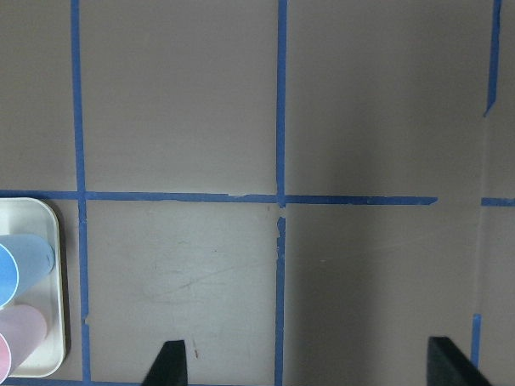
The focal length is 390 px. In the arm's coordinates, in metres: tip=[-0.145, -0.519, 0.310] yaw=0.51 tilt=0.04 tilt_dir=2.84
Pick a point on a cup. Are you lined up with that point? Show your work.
Cup: at (27, 257)
Going straight down, the gripper lands at: (291, 232)
Gap right in the picture ≈ -0.289 m
Gap up in the picture ≈ -0.016 m
Picture right, in the arm's axes = (cos(yaw), sin(yaw)) = (cos(0.51), sin(0.51)) = (0.873, 0.488)
Picture up, in the arm's axes = (-sin(yaw), cos(yaw)) = (-0.488, 0.873)
Move = gap right · picture right + gap up · picture up = -0.289 · (0.873, 0.488) + (-0.016) · (-0.488, 0.873) = (-0.244, -0.155) m
Target = tip + move = (-0.145, -0.519) + (-0.244, -0.155) = (-0.389, -0.674) m
Distance to move = √((-0.244)² + (-0.155)²) = 0.289 m
Lined up (within 0.02 m)? 0.289 ≥ 0.02, so no
